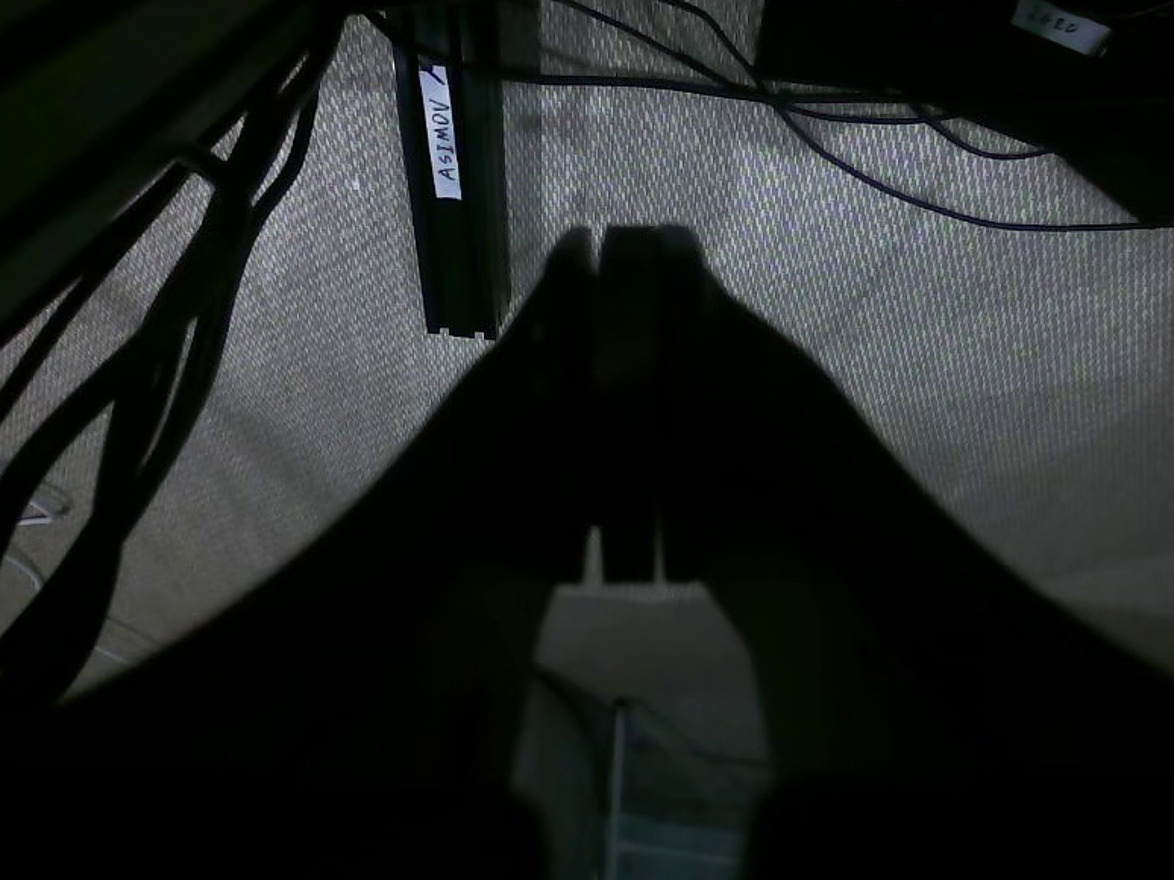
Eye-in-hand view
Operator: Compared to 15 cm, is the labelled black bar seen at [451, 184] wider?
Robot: No.
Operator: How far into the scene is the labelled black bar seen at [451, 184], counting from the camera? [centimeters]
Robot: The labelled black bar seen at [451, 184] sits about 64.6 cm away.
